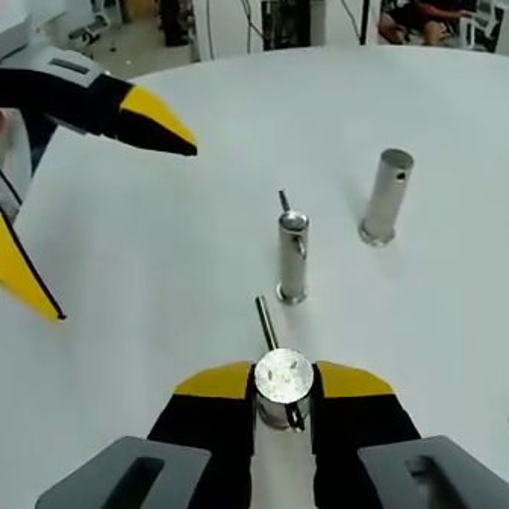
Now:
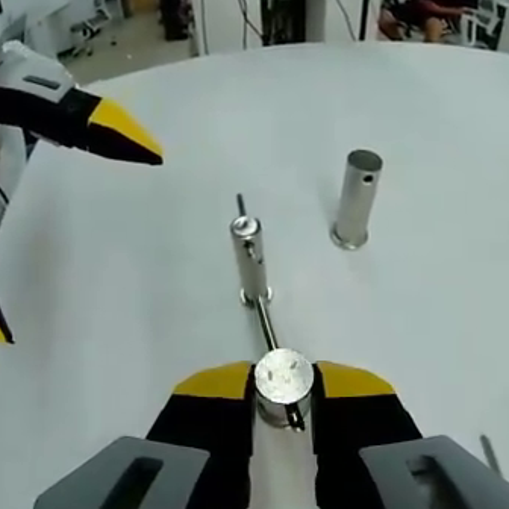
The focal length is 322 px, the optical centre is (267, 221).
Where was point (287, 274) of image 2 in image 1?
[319, 271]
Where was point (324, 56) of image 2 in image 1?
[332, 59]
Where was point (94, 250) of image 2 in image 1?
[118, 251]
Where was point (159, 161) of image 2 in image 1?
[194, 151]
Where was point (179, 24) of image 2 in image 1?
[179, 31]
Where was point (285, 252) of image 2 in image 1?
[316, 249]
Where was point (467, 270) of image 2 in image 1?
[487, 263]
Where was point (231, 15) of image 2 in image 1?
[235, 20]
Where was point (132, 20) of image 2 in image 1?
[131, 26]
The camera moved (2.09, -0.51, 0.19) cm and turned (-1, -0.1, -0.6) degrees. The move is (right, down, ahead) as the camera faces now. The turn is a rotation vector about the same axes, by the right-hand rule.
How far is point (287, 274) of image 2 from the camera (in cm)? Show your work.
Match in image 1: (319, 271)
Lens distortion: small
Corrected for the turn = (319, 271) rotated by (1, 0.1, 0.6) degrees = (319, 266)
Shift in x = 319 - 287 = 32 px
Pixels from centre = 319 - 267 = 52 px
Depth = (focal length * move right - pixels from centre * move ahead) / shift = (322 * 2.09 - 52 * 0.19) / 32 = (672.98 - 9.88) / 32 = 663.1 / 32 = 20.7 cm
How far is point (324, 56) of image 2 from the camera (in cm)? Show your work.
Match in image 1: (332, 59)
Lens distortion: too large to triangulate
Depth ≈ 43.9 cm
